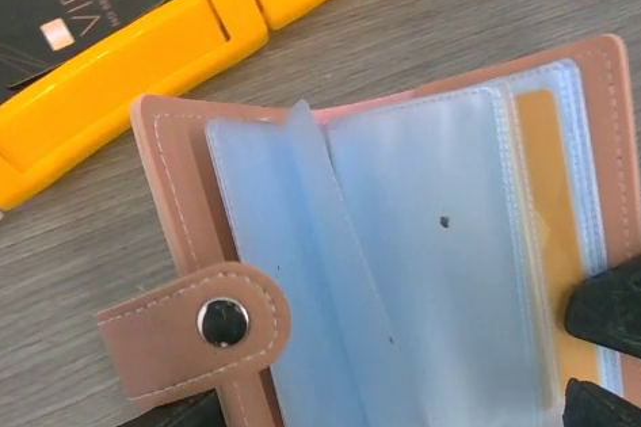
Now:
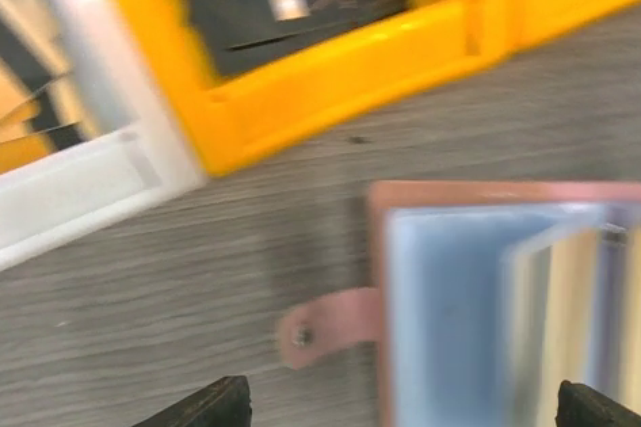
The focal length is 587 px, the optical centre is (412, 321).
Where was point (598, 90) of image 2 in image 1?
[393, 47]
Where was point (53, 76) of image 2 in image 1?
out of view
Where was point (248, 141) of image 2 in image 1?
[24, 168]
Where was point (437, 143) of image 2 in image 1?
hidden
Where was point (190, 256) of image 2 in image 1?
[22, 289]
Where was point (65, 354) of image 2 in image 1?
out of view
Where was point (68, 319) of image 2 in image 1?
out of view
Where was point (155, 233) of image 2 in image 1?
out of view
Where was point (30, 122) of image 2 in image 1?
out of view
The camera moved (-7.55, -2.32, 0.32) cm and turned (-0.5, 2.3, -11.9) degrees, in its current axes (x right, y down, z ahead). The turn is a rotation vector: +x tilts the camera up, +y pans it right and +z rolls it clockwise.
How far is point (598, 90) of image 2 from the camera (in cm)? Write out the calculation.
Match in image 1: (393, 47)
Lens distortion: small
With the camera's turn undone = (393, 47) rotated by (0.5, -2.3, 11.9) degrees = (427, 40)
Shift in x = 427 - 598 = -171 px
Pixels from centre = 427 - 412 = 15 px
Depth = (focal length · move right - pixels from centre · move ahead) / shift = (587 · (-7.55) - 15 · 0.32) / (-171) = (-4431.85 - 4.8) / (-171) = -4436.65 / (-171) = 25.9 cm
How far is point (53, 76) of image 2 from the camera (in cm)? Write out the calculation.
Match in image 1: out of view, so can't triangulate
Depth ≈ 20.7 cm
